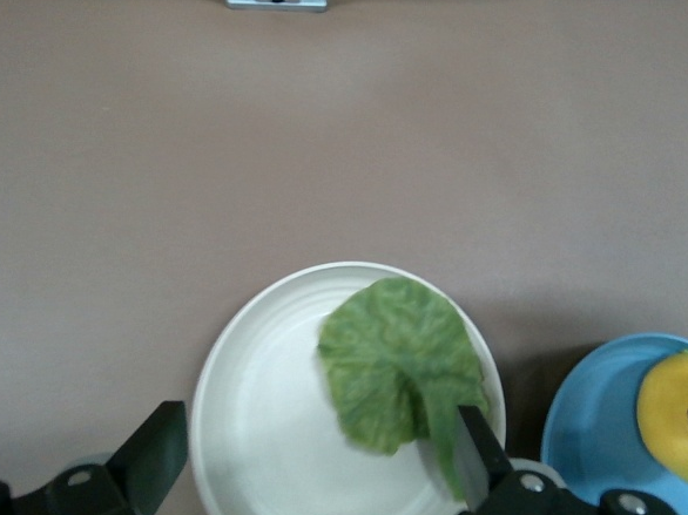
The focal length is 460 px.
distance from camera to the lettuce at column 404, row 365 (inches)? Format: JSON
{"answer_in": 12.1}
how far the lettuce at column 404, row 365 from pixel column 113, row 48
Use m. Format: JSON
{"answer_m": 0.315}
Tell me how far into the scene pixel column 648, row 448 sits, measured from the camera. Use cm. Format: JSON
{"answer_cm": 30.8}
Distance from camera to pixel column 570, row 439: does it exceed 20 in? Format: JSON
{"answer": false}
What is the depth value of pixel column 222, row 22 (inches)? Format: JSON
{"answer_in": 14.2}
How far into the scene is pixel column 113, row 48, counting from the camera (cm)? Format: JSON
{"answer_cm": 34.0}
